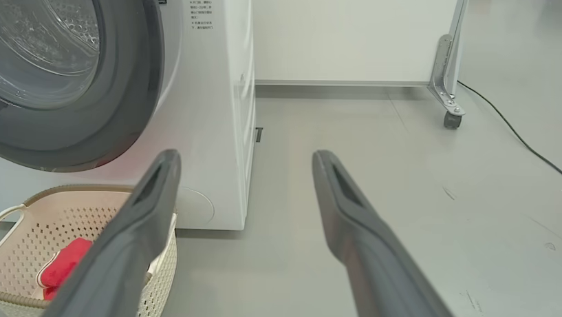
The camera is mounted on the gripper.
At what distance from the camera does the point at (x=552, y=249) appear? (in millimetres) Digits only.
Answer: 670
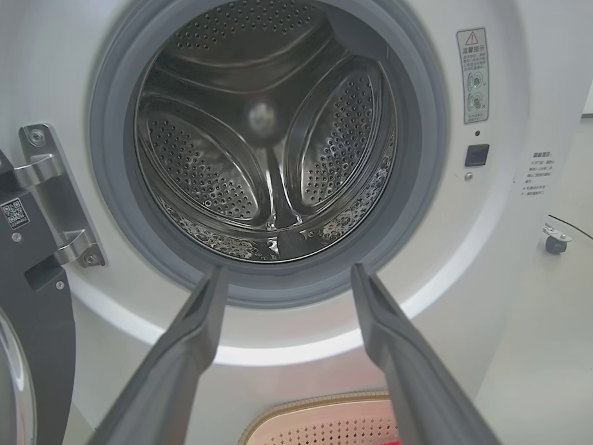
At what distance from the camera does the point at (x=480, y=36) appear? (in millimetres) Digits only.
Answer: 248
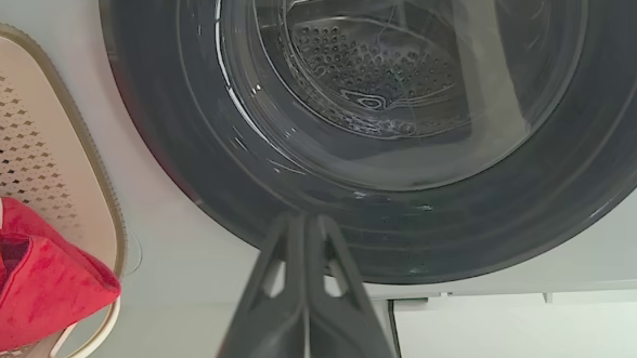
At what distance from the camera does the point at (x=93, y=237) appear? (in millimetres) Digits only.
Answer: 517
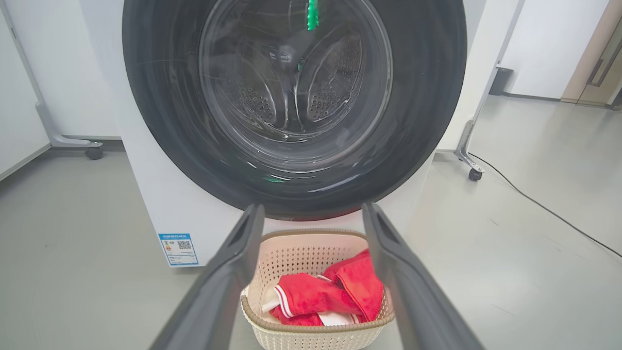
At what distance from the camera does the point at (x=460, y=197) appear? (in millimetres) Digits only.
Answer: 959
